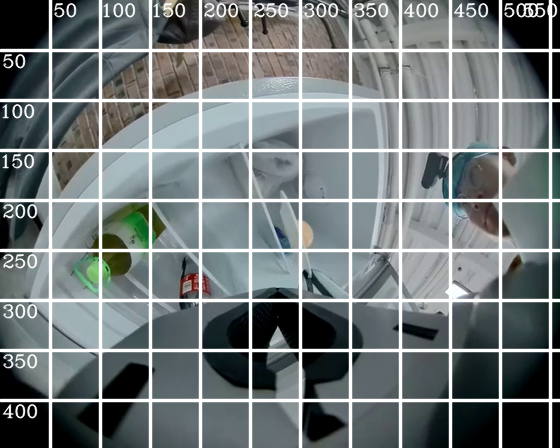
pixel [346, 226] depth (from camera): 40.0 centimeters
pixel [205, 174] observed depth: 44.5 centimeters
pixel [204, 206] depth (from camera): 49.2 centimeters
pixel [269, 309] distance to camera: 9.1 centimeters
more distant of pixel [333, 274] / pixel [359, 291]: Pixel [333, 274]
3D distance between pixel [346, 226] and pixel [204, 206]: 53.6 centimeters
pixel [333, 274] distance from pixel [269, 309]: 36.4 centimeters
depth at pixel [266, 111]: 10.9 centimeters
